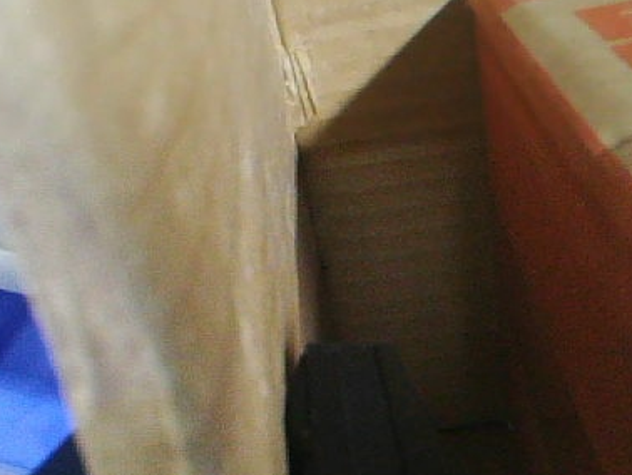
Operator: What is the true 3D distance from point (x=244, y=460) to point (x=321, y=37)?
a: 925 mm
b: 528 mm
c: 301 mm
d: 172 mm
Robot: d
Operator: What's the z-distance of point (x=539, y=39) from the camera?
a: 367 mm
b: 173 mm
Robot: b
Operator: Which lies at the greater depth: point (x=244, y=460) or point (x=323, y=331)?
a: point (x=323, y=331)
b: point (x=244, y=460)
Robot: a
